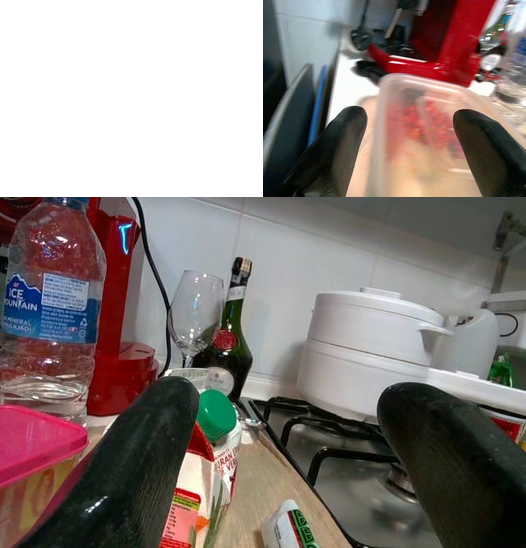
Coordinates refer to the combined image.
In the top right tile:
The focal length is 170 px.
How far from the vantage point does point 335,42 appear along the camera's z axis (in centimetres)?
49.7

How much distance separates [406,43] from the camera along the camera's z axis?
46.2 centimetres

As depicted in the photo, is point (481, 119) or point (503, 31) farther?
point (503, 31)

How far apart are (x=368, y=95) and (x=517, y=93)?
230 mm

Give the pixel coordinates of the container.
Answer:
(427, 123)

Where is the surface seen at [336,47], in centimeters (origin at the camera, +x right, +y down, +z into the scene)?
(-18.2, -15.9, 50.5)

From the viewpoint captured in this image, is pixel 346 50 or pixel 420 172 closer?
pixel 420 172

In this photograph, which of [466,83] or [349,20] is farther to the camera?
[349,20]

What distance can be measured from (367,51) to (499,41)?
372 millimetres

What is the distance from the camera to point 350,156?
0.076m

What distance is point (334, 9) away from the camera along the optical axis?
0.451 meters

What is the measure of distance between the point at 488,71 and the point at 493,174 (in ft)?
1.522

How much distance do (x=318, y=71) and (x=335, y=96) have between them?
1.057 ft

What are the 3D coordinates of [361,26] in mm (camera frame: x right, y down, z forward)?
(-74, -154, 351)

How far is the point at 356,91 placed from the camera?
284mm

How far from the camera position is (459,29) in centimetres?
32.4

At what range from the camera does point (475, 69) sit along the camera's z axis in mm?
378

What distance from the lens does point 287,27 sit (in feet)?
1.487
